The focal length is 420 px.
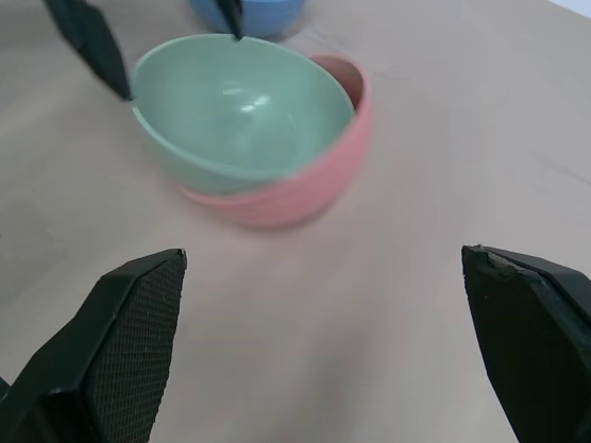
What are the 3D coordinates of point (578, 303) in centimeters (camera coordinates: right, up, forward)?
(4.5, -1.3, 6.7)

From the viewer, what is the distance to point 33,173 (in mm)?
263

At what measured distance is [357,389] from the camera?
8.48 inches

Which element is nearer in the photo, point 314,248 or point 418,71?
point 314,248

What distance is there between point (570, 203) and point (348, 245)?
0.697 feet

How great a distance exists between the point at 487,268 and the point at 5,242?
0.252m

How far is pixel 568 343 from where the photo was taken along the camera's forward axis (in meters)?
0.063

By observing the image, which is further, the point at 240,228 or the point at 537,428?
the point at 240,228

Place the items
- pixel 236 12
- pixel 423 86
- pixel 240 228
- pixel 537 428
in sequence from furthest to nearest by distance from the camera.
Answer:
pixel 423 86 → pixel 240 228 → pixel 236 12 → pixel 537 428

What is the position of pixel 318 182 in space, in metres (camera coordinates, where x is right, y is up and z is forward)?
(0.013, 0.023, 0.241)

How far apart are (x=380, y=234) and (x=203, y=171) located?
0.127 m

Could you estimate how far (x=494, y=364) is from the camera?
0.083 m

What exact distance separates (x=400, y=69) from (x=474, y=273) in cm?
37.5

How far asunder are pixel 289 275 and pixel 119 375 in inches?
7.41

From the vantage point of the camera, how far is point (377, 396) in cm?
21.3

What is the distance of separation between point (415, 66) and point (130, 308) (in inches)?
16.93

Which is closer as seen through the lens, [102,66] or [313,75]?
[102,66]

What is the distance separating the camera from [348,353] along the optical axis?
228mm

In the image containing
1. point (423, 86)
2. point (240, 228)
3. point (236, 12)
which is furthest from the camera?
point (423, 86)

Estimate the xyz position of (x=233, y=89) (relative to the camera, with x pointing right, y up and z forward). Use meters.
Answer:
(-0.046, 0.097, 0.307)

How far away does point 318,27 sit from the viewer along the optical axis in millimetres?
437

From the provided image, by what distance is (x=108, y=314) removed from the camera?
66mm

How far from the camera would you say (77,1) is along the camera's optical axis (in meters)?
0.202
